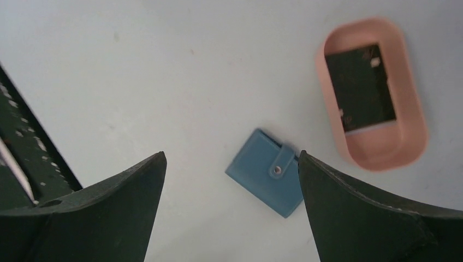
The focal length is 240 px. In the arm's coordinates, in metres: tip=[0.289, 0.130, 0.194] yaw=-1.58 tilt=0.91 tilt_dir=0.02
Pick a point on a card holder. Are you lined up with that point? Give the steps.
Card holder: pixel (262, 167)
Going straight down, the gripper lands at: (236, 145)
Offset right in the image ≈ 0.035 m
Offset up in the image ≈ -0.029 m
Image right, in the arm's axes = (cos(yaw), sin(yaw)) = (cos(-1.58), sin(-1.58)) = (-0.009, -1.000)
Image up, in the arm's axes = (-sin(yaw), cos(yaw)) = (1.000, -0.009)
Move = offset right * image right + offset up * image up = 0.035 * (-0.009, -1.000) + (-0.029) * (1.000, -0.009) = (-0.029, -0.035) m
New position = tip + move = (0.289, 0.130) + (-0.029, -0.035) = (0.260, 0.095) m
Length of the move = sqrt((-0.029)^2 + (-0.035)^2) = 0.045 m
Lined up (within 0.02 m)? 0.045 >= 0.02, so no
